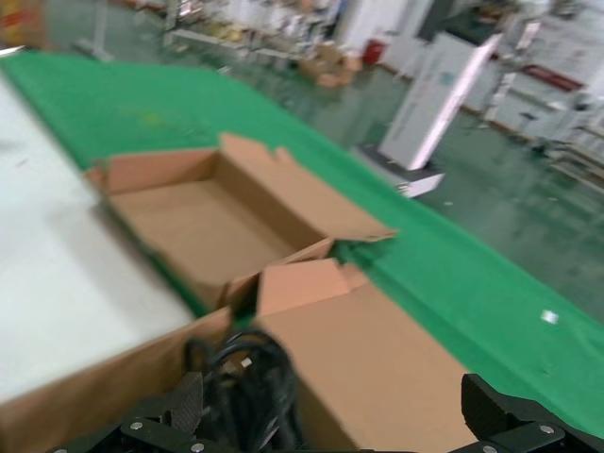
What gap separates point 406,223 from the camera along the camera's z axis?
71.9 cm

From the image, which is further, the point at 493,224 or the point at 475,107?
the point at 475,107

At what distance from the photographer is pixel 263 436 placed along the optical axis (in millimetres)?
258

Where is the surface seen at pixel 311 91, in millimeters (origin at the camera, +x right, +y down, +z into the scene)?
(96, -1676, 4495)

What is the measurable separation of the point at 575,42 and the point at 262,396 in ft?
22.690

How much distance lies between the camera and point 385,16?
252.38 inches

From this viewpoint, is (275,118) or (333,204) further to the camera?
(275,118)

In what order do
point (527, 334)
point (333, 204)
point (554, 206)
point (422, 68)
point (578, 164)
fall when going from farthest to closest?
point (578, 164)
point (554, 206)
point (422, 68)
point (333, 204)
point (527, 334)

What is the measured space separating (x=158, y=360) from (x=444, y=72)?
242.5 cm

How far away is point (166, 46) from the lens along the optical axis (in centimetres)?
399.4

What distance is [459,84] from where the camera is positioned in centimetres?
223.3

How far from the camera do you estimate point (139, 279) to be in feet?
1.300

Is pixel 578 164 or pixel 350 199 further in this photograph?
pixel 578 164

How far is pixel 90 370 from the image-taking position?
0.245 meters

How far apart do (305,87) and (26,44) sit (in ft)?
11.260

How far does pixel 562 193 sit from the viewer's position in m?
4.521

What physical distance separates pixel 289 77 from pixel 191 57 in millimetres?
1218

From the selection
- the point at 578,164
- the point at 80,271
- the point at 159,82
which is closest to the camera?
the point at 80,271

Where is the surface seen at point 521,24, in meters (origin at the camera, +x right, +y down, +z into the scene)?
(1.317, -1.241, 2.215)

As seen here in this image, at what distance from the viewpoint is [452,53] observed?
2188 mm

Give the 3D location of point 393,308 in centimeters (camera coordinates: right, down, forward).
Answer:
(11.8, 10.5, 48.8)

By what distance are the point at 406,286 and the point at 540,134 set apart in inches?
248.13

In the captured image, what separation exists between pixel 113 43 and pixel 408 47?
16.620 ft
